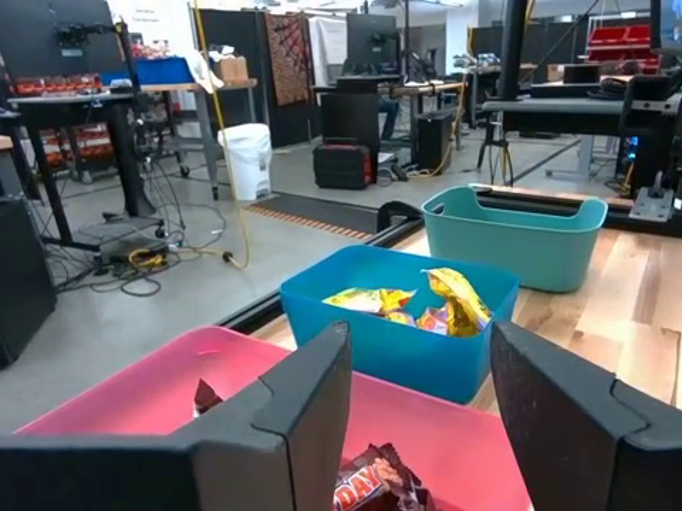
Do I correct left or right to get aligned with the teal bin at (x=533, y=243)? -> right
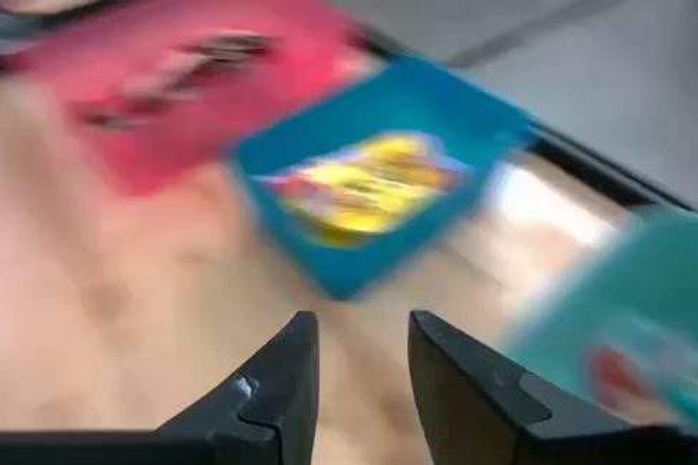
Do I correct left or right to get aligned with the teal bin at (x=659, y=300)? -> right
